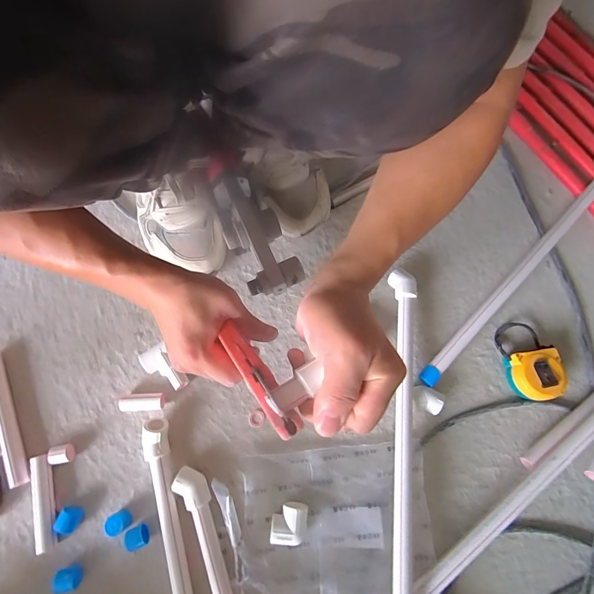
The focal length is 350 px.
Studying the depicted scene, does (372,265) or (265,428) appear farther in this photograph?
(265,428)

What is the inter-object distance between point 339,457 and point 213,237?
34.3cm

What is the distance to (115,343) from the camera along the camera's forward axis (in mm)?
487

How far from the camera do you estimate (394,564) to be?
37.4 centimetres

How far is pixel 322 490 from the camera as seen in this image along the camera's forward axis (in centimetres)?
43.3

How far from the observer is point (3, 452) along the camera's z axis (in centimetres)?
42.4

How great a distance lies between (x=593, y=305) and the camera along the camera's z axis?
519 mm

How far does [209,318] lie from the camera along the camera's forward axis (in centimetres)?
31.9

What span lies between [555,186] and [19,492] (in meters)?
0.887

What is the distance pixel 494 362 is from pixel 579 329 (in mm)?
135

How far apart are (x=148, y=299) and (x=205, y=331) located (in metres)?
0.076

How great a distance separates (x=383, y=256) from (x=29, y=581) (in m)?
0.532

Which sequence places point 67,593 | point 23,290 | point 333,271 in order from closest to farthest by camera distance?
point 333,271 → point 67,593 → point 23,290

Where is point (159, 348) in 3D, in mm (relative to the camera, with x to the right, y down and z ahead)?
(-180, 68, 455)

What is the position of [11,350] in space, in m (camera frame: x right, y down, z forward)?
(-0.396, 0.074, 0.482)

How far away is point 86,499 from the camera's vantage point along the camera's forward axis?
1.389ft

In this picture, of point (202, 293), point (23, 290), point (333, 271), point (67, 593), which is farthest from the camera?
point (23, 290)

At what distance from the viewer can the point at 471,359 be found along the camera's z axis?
493 millimetres

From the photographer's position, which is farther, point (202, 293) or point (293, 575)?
point (293, 575)

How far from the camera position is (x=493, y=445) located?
0.456 metres

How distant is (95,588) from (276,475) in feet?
0.759

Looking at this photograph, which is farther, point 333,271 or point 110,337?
point 110,337

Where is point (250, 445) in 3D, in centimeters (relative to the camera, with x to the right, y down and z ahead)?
(-6.1, 19.2, 45.0)
